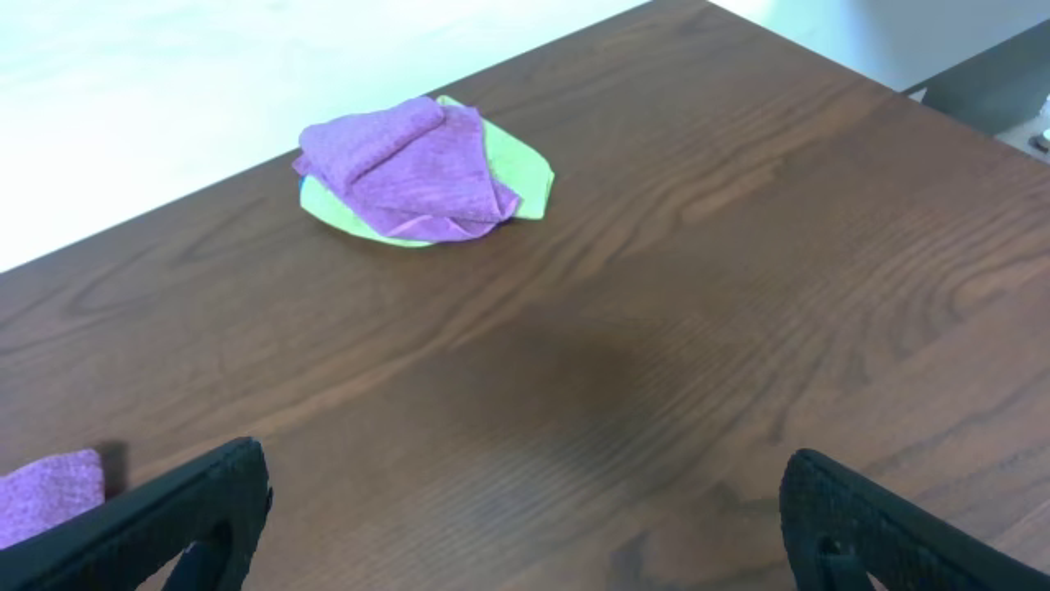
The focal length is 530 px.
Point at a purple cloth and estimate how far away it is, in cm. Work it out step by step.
Location: (399, 161)
Endpoints: (388, 110), (421, 241)
Apparent size = sqrt((421 - 388)**2 + (241 - 110)**2) = 135 px
Actual size ~ 12.4 cm
Depth = focal length * actual size / apparent size = 530 * 12.4 / 135 = 48.7 cm
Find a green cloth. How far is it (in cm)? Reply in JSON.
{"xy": [519, 166], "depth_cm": 48.5}
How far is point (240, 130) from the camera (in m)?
0.589
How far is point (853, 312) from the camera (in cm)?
38.0
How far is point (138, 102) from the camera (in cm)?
53.1
